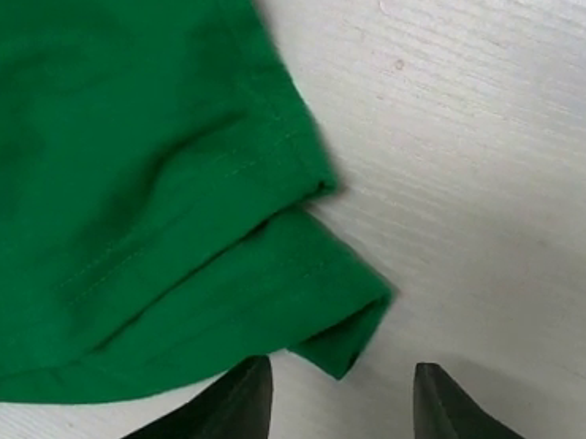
Is the green t-shirt at (65, 159) on the left or right of the gripper as seen in the photo? -> Left
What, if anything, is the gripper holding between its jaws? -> The gripper is not holding anything between its jaws.
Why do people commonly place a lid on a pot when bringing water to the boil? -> A lid retains heat, so the water boils sooner.
Along the gripper's pointing direction, would the green t-shirt at (65, 159) lie beyond a 1 inch advance? -> Yes
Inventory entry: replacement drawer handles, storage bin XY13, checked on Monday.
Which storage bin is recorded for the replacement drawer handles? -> Storage bin XY13
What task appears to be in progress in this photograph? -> Folding or handling fabric
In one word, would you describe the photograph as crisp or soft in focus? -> Soft
